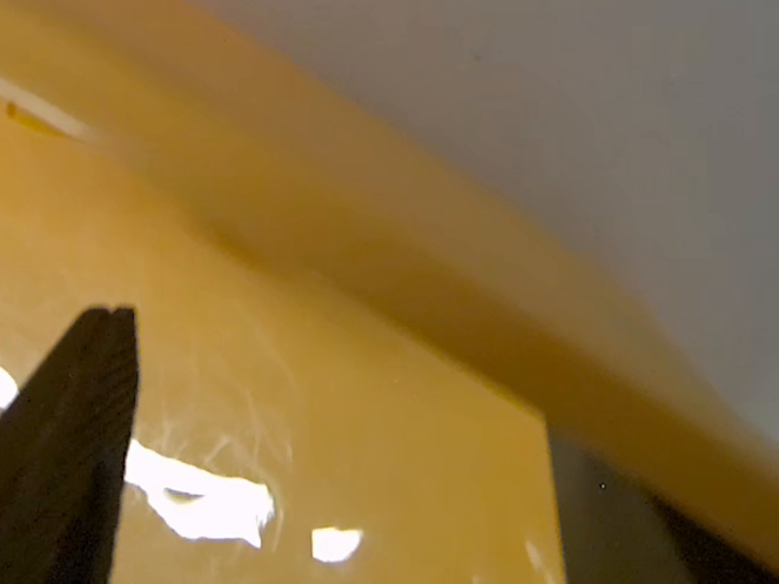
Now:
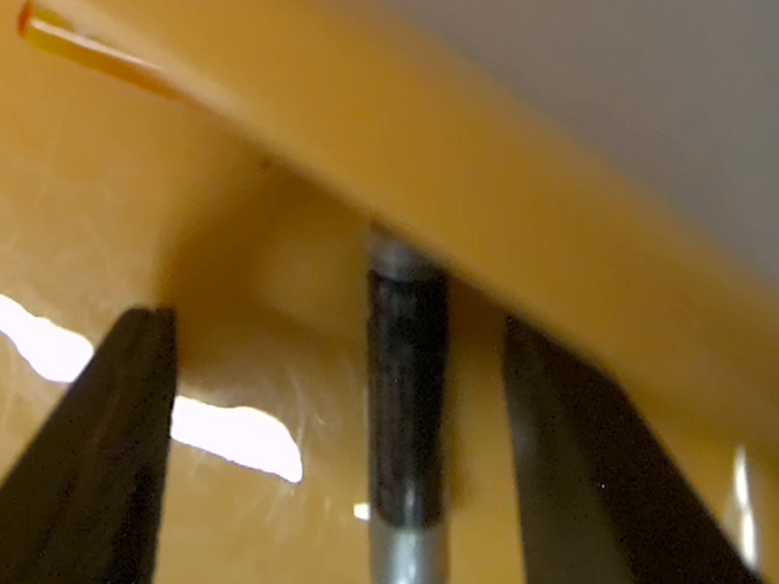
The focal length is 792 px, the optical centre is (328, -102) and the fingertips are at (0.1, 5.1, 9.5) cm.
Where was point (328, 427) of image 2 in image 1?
[281, 453]
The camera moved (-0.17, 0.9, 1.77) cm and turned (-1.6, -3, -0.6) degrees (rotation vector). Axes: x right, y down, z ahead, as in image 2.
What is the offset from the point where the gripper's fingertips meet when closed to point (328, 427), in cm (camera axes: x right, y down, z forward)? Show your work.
Match in image 1: (281, 453)
Lens distortion: small, but non-square pixels can throw off triangulation
Depth ≈ 10.0 cm
Right of the camera ≈ 0.0 cm
Down from the camera ≈ 6.2 cm
From the fingertips = (right, down, depth) - fingertips = (0.0, 6.2, 10.0) - (0.1, 5.1, 9.5) = (-0.1, 1.1, 0.5) cm
Between the fingers? maybe
